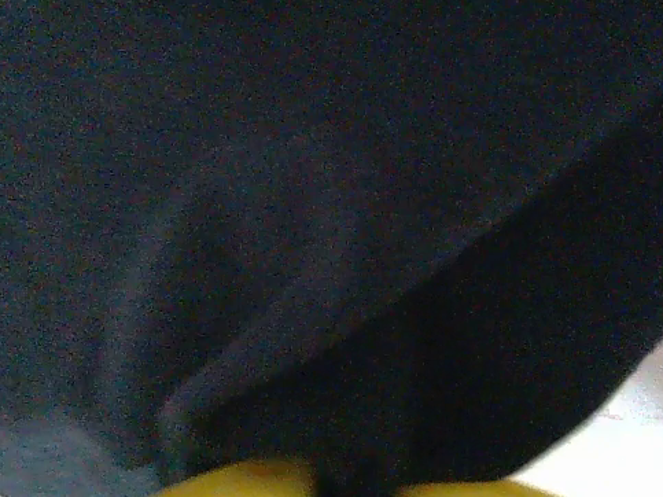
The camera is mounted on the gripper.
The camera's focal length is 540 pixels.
Distance of point <536, 330> from the lens? A rough figure will do. Answer in a sentence.
Its depth is about 86mm.

I wonder if point <198, 142> is further away from the camera than point <544, 147>.
Yes.

What depth would a depth sensor at the camera report for point <452, 209>? A rough figure will do. Answer in a sentence.
It's about 83mm away.

how far is it point <198, 142> to point <466, 326>
A rough figure will do. Tell me briefly.
57mm or so.

What's the spatial distance between point <536, 330> and point <593, 121>? A rough figure will do. Tell me briefly.
About 33mm apart.

Point <593, 121> and point <262, 158>: how much farther off is the second one? A rough figure will do. Tell me briefly.
Roughly 21mm.

the depth at point <466, 326>? A rough figure will do. Tell me briefly.
Somewhere near 89mm.

Between point <452, 209> and point <262, 158>, what's the distance? A rough figure will do. Answer in a sentence.
They're about 33mm apart.

